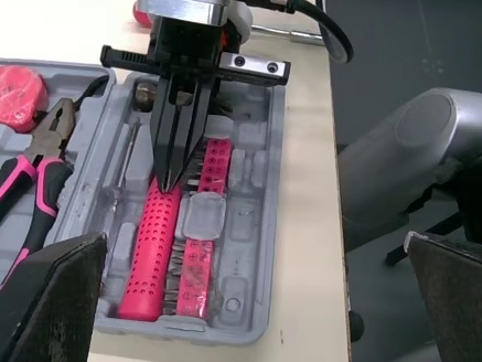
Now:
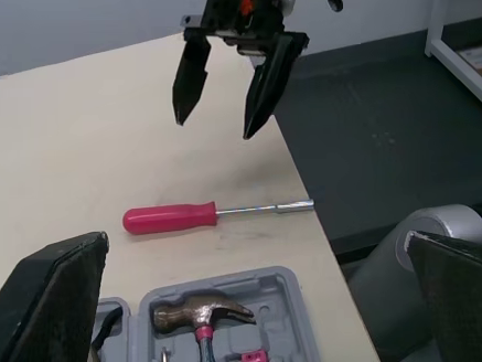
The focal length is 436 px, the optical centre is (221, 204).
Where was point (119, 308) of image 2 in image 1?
[106, 76]
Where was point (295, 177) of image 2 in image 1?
hidden
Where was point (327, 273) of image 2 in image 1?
[318, 102]
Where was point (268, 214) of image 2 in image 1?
[280, 39]
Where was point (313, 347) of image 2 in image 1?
[279, 149]
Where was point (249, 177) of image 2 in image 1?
hidden
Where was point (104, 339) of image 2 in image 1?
[84, 98]
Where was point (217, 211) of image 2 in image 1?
hidden
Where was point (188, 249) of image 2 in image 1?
hidden
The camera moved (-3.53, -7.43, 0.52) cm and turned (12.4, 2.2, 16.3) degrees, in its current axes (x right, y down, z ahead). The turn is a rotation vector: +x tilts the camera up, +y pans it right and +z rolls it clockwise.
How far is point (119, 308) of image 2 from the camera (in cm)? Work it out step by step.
Same point in image 1: (106, 76)
Lens distortion: small
Without the rotation = (106, 76) rotated by (-12.4, -2.2, -16.3) degrees = (74, 210)
Parallax in y = 210 − 308 = -98 px
Pixels from centre = 210 − 204 = 6 px
Depth = (focal length × move down − pixels from centre × move ahead) ÷ parallax = (436 × (-7.43) − 6 × 0.52) ÷ (-98) = (-3239.48 − 3.12) ÷ (-98) = -3242.6 ÷ (-98) = 33.1 cm
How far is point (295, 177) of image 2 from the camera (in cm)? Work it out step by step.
Same point in image 1: hidden, so can't triangulate
Depth by eye ≈ 41.3 cm
